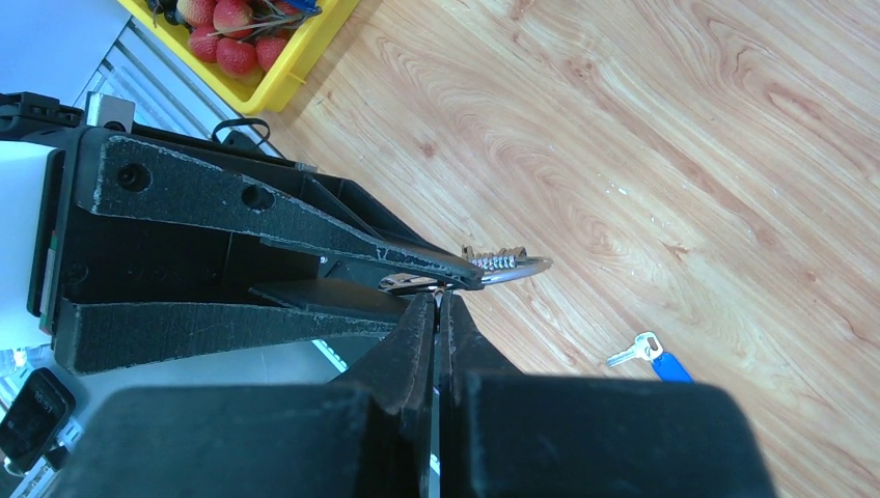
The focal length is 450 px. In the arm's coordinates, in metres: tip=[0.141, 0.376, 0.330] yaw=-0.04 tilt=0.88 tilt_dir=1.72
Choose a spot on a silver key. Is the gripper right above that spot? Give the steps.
Silver key: pixel (645, 348)
Going straight down, the gripper lands at: (503, 259)
Offset right in the image ≈ 0.136 m
Offset up in the image ≈ -0.086 m
Image right, in the arm's axes = (cos(yaw), sin(yaw)) = (cos(-0.04), sin(-0.04)) = (0.999, -0.040)
Image up, in the arm's axes = (-sin(yaw), cos(yaw)) = (0.040, 0.999)
Move = offset right * image right + offset up * image up = 0.136 * (0.999, -0.040) + (-0.086) * (0.040, 0.999) = (0.132, -0.091) m
Target = tip + move = (0.141, 0.376) + (0.132, -0.091) = (0.273, 0.285) m
Length of the move = sqrt(0.132^2 + (-0.091)^2) = 0.160 m
Lined up (within 0.02 m)? 0.160 >= 0.02, so no
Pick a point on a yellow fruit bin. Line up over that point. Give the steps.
Yellow fruit bin: pixel (251, 99)
Going straight down, the gripper lands at: (503, 259)
Offset right in the image ≈ -0.245 m
Offset up in the image ≈ 0.165 m
Image right, in the arm's axes = (cos(yaw), sin(yaw)) = (cos(-0.04), sin(-0.04)) = (0.999, -0.040)
Image up, in the arm's axes = (-sin(yaw), cos(yaw)) = (0.040, 0.999)
Move = offset right * image right + offset up * image up = -0.245 * (0.999, -0.040) + 0.165 * (0.040, 0.999) = (-0.238, 0.175) m
Target = tip + move = (0.141, 0.376) + (-0.238, 0.175) = (-0.097, 0.551) m
Length of the move = sqrt((-0.238)^2 + 0.175^2) = 0.295 m
Lined up before the move (within 0.02 m)? 0.295 >= 0.02, so no
